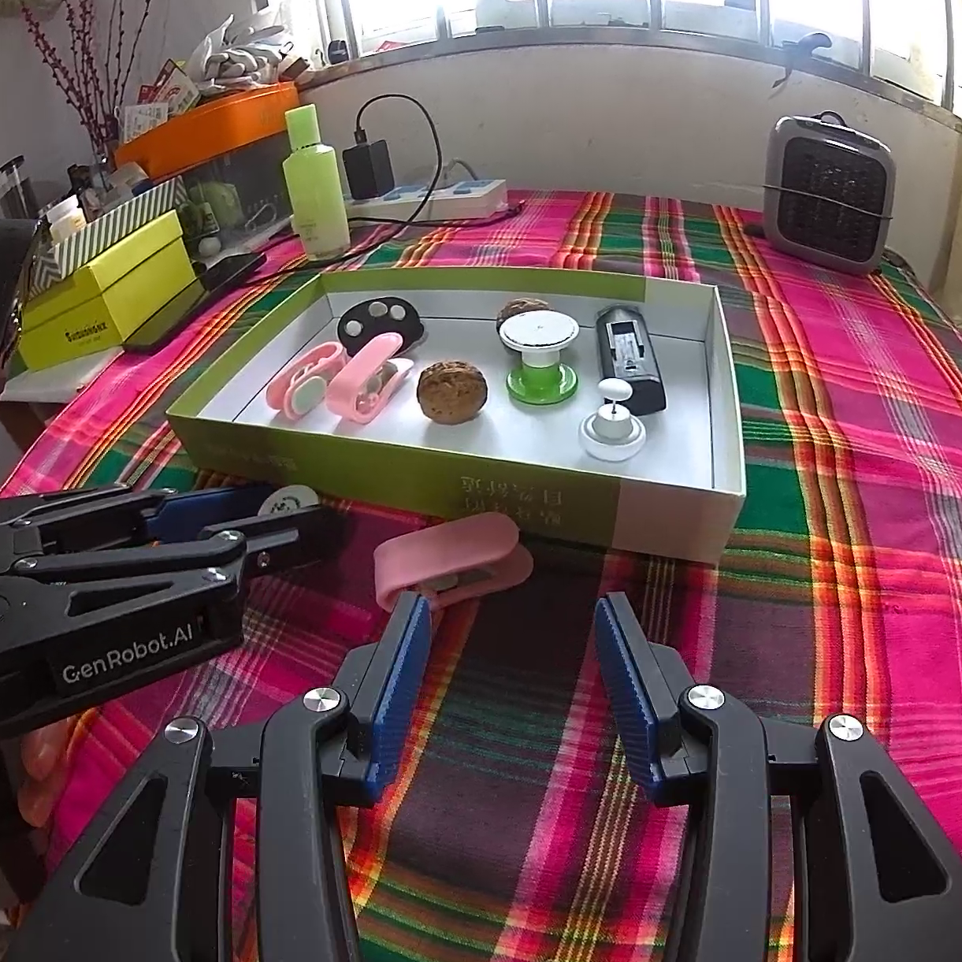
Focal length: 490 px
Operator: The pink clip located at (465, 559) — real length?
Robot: 45mm
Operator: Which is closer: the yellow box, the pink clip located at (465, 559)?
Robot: The pink clip
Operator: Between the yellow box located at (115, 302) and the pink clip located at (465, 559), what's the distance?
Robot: 474mm
